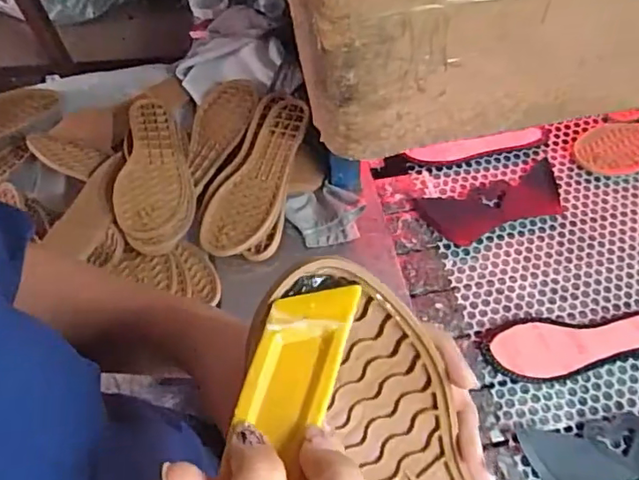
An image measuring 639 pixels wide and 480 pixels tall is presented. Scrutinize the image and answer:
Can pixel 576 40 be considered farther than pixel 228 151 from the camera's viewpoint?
No

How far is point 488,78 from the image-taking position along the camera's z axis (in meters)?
0.58

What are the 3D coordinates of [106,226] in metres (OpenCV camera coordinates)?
(-0.261, -0.017, 0.655)

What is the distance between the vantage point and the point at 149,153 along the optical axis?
718mm

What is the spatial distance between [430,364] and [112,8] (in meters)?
1.15

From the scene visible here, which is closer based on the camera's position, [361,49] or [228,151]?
[361,49]

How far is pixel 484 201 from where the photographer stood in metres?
0.77

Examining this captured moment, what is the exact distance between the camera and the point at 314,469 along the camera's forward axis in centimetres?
17.1

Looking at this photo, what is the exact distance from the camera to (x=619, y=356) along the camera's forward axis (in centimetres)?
64.9

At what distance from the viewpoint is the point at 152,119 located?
76.7cm

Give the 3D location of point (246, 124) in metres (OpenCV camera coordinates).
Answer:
(-0.104, -0.164, 0.761)

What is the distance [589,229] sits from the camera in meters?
0.74

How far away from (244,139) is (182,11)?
1.803ft

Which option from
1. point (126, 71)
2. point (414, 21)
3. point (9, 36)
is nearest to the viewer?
point (414, 21)

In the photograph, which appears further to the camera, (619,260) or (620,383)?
(619,260)

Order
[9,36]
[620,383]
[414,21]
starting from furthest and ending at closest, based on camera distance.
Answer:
[9,36] > [620,383] > [414,21]

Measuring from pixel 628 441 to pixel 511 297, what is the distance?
0.20 metres

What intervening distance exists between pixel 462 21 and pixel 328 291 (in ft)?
1.28

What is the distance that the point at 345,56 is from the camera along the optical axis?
1.725ft

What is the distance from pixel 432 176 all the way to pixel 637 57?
29.8 centimetres

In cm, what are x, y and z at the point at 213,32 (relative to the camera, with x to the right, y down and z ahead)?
(-17.1, -33.4, 86.0)

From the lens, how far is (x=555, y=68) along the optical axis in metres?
0.58

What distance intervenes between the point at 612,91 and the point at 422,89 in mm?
224
